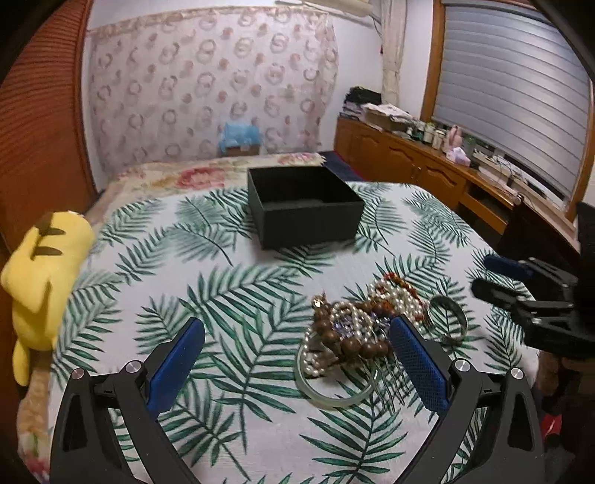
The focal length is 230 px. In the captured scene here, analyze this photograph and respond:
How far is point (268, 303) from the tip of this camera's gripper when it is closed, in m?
0.09

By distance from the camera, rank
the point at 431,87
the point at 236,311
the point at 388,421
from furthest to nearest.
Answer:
the point at 431,87 > the point at 236,311 > the point at 388,421

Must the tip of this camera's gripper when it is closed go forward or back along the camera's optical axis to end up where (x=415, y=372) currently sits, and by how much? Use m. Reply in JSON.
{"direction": "back", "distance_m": 0.052}

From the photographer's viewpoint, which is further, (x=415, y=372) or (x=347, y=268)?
(x=347, y=268)

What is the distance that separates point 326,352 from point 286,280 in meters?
0.09

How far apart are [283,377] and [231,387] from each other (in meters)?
0.04

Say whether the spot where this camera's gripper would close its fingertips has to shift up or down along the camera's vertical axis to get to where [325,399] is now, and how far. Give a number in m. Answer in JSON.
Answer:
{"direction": "down", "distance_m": 0.074}

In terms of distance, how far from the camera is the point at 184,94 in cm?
141.9

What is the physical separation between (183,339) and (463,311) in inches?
11.20

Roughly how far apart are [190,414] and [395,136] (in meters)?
1.86

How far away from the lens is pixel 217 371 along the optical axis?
0.511ft

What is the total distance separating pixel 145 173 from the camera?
104.8cm

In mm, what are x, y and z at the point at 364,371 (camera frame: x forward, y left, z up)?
(166, -56, -98)

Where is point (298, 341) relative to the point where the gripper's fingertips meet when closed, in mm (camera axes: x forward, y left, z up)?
(55, -1, -40)

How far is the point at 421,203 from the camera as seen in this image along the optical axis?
1.402 feet

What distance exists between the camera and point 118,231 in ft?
0.89

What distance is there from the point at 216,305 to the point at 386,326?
0.16 meters

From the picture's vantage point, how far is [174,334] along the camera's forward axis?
173 millimetres

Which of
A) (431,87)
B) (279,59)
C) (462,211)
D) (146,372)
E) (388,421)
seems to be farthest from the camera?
(279,59)

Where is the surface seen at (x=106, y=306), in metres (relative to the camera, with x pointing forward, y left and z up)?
(0.176, 0.204, -0.057)

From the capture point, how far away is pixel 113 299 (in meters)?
0.19

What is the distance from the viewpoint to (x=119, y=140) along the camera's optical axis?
1395 mm

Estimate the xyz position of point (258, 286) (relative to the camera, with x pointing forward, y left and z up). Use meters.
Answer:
(0.228, 0.039, -0.034)

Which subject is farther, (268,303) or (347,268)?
(347,268)

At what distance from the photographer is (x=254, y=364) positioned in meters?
0.17

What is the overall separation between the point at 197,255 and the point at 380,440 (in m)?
0.26

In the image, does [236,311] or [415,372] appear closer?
[415,372]
